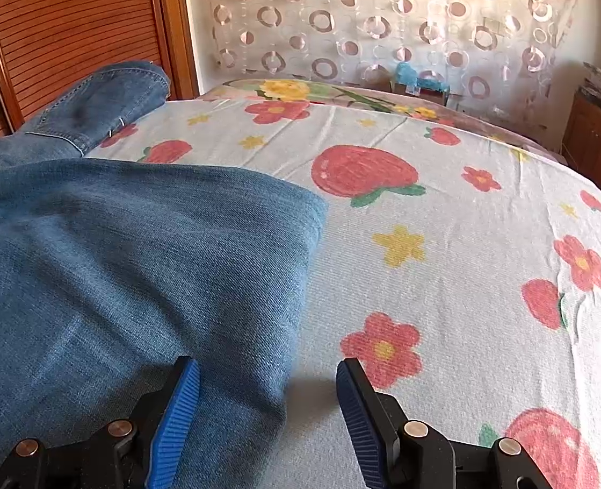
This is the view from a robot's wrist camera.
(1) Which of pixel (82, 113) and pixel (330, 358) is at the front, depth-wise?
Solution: Pixel (330, 358).
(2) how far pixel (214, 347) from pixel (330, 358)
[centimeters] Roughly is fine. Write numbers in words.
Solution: Five centimetres.
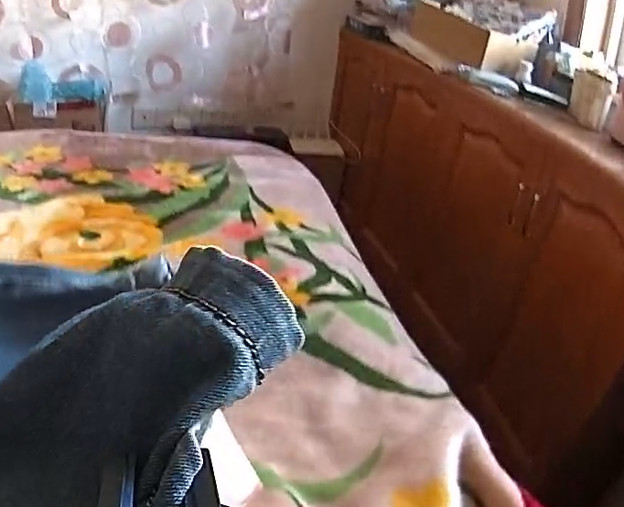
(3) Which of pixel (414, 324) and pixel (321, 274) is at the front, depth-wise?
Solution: Pixel (321, 274).
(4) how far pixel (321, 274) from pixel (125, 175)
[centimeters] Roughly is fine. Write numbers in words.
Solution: Forty-eight centimetres.
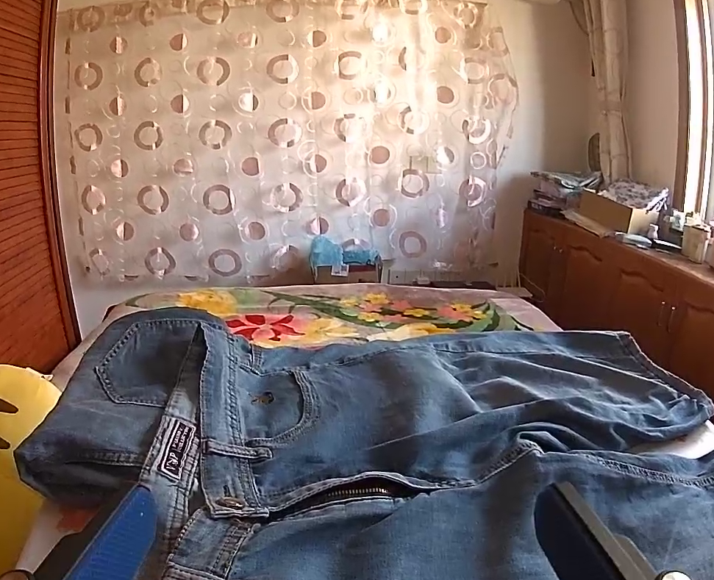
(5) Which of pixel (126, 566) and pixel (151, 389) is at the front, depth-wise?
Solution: Pixel (126, 566).
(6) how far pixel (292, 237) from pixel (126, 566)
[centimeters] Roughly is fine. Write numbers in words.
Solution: Two hundred three centimetres.
